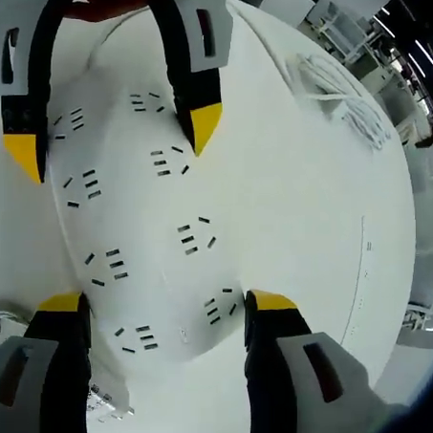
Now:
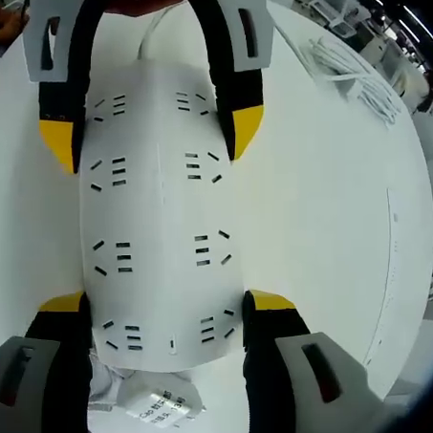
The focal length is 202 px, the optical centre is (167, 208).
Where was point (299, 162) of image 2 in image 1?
[259, 179]
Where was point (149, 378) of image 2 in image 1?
hidden
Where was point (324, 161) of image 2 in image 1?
[290, 179]
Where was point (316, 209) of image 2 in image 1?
[273, 229]
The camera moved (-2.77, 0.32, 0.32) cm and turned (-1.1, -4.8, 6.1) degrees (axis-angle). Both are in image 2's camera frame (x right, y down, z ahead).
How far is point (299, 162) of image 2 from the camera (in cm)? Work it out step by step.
Match in image 1: (259, 179)
Lens distortion: too large to triangulate
Depth ≈ 14.4 cm
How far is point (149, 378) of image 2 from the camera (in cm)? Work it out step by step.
Match in image 1: hidden, so can't triangulate
Depth ≈ 11.1 cm
